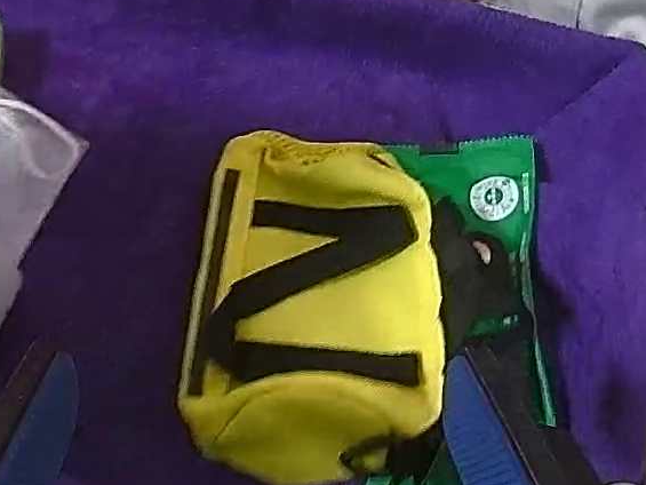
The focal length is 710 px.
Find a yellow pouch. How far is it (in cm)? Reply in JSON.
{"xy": [312, 357], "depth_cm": 18.4}
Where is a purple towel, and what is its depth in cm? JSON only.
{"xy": [160, 57], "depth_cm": 29.4}
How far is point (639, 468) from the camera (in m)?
0.153
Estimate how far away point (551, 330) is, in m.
0.193
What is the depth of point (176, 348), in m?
0.215
